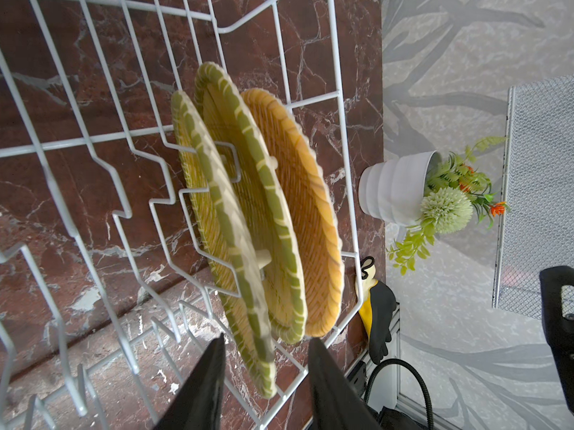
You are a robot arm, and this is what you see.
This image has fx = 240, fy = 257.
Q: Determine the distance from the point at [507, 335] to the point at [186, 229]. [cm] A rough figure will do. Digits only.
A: 69
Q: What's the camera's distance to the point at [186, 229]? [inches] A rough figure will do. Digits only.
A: 9
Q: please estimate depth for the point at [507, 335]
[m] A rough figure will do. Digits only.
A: 0.56
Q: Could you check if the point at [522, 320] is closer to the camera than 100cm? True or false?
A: true
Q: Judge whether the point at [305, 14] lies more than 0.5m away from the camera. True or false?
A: false
